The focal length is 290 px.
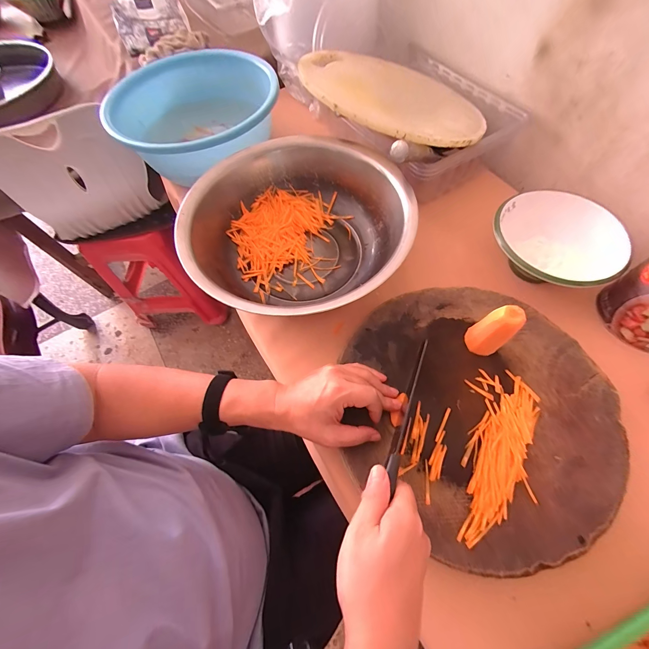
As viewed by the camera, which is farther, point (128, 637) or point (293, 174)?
point (293, 174)

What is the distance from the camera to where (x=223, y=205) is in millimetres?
551

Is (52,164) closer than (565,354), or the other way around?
(565,354)

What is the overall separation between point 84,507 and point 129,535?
0.050 metres

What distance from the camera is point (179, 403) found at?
36.0 centimetres

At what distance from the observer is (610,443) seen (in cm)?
35.7

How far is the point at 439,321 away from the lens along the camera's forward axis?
44.1 centimetres

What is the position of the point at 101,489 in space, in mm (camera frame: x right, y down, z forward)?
(-219, 162, 290)

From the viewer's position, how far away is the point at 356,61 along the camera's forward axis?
1.955ft

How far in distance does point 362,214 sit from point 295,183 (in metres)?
0.153

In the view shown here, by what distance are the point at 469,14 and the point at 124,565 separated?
3.645ft

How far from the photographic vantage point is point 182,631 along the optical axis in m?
0.258

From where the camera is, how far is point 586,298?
18.86 inches

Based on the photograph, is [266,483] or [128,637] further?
[266,483]

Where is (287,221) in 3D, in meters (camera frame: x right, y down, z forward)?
(-0.069, -0.196, 0.557)

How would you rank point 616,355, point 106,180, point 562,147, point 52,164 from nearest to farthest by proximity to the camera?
point 616,355 → point 562,147 → point 52,164 → point 106,180

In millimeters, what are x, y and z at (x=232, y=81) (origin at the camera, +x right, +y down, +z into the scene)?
(-211, -562, 679)

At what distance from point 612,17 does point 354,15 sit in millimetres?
473

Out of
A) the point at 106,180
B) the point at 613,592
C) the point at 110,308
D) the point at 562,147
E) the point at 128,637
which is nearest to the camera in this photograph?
the point at 128,637

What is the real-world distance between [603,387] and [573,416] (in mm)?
61

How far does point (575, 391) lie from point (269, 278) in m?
0.487

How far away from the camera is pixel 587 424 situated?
0.368 m

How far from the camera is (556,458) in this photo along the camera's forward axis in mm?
354
